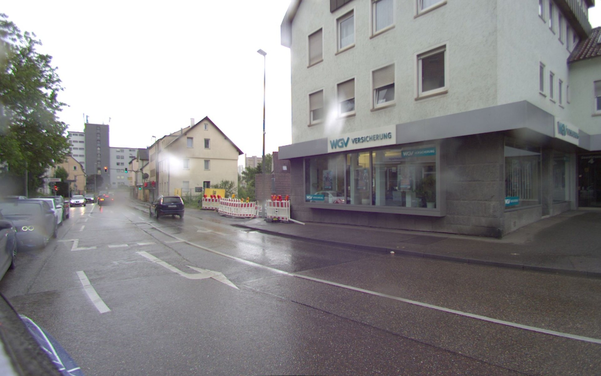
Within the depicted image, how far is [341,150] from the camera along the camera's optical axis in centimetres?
1252

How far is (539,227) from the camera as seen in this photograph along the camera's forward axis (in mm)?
9631

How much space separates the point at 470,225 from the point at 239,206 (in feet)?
49.0

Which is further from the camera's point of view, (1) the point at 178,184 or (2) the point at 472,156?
(1) the point at 178,184

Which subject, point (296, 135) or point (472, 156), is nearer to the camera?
point (472, 156)

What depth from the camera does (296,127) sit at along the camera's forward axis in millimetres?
15901

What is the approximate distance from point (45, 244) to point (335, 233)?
9.28 meters

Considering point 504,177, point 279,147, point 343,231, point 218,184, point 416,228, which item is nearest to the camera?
point 504,177

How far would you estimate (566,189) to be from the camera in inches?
570

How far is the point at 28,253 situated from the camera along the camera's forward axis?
8.43 m

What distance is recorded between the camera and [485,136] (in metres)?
9.02

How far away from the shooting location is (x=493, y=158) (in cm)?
881

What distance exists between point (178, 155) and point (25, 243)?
111 feet

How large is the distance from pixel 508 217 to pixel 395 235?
318 cm

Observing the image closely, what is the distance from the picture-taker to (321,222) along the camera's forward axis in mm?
14419

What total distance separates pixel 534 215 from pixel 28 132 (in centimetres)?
3165

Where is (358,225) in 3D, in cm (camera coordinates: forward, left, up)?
(1276, -256, -153)

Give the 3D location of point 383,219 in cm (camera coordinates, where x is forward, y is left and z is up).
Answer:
(1178, -331, -121)

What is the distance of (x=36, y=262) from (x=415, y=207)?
10459mm

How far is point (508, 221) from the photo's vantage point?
29.6ft

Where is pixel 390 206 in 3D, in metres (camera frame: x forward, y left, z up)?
(12.35, -3.74, -0.74)

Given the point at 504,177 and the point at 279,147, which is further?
the point at 279,147

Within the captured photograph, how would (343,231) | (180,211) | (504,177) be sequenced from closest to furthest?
1. (504,177)
2. (343,231)
3. (180,211)
